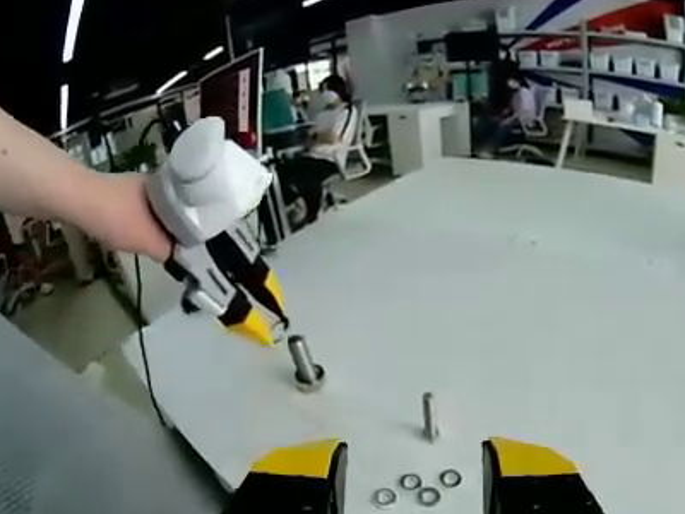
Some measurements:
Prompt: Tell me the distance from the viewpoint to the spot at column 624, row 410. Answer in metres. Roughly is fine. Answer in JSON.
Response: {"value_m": 0.25}

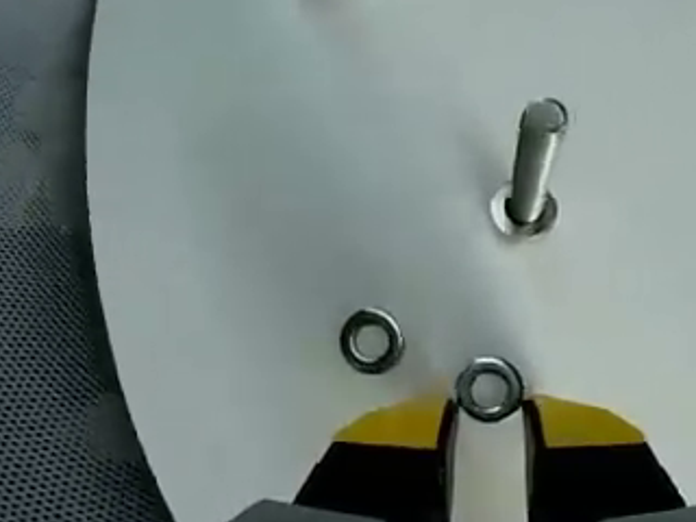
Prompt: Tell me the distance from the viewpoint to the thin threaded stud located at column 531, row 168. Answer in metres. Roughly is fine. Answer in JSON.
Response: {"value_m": 0.09}

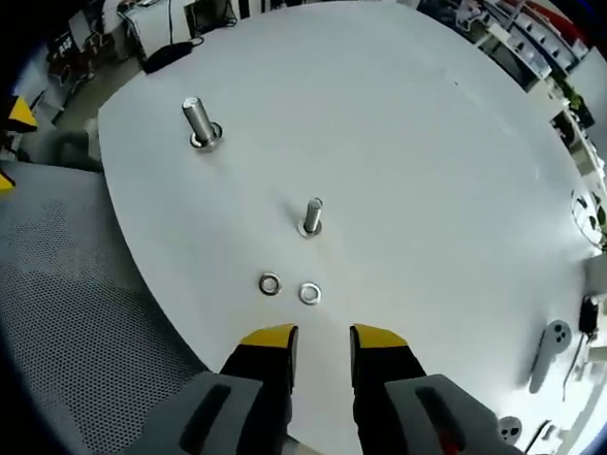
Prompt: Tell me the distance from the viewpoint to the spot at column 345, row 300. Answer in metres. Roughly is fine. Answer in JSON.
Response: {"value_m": 0.18}

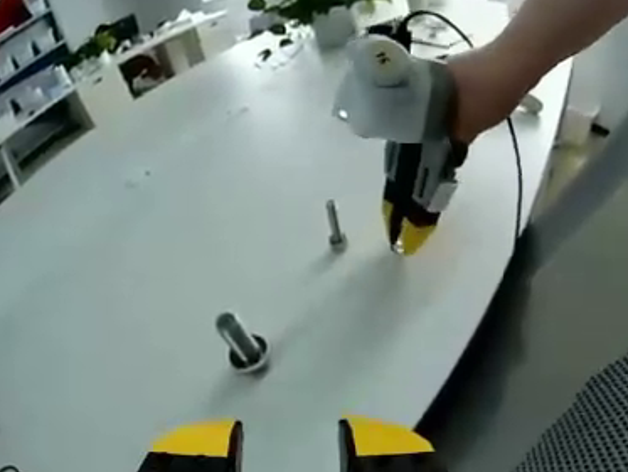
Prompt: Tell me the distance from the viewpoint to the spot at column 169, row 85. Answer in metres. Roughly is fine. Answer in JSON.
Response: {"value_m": 1.09}

